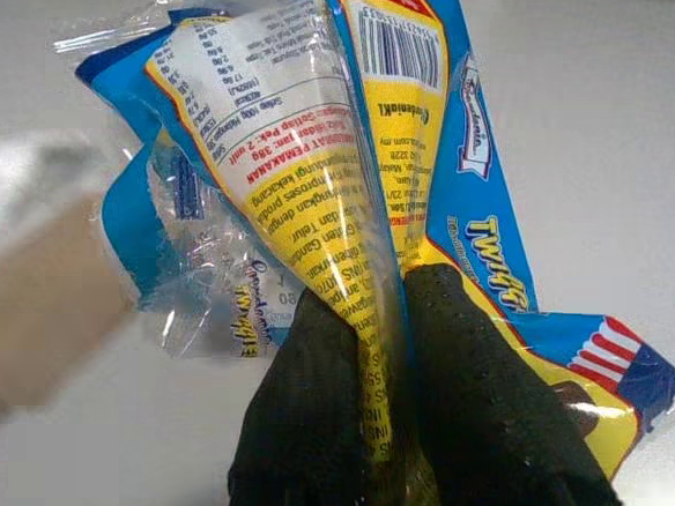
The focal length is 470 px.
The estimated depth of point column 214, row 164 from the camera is 9.0 cm.
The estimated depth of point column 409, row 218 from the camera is 10.1 cm.
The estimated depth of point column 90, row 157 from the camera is 24.9 cm.
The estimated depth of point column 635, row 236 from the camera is 22.4 cm.
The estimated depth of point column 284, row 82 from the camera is 9.0 cm.
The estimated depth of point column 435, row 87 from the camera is 11.6 cm.
